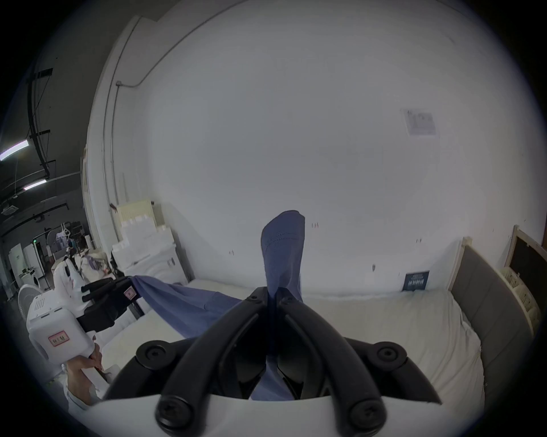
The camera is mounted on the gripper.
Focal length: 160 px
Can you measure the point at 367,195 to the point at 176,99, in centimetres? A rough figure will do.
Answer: 167 cm.
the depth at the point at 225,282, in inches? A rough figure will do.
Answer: 51 in.
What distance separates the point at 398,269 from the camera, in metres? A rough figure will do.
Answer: 0.72 m.
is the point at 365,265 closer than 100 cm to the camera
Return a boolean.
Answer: True
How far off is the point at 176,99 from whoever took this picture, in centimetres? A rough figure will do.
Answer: 102 cm.
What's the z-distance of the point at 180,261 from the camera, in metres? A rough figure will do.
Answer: 1.46 m.
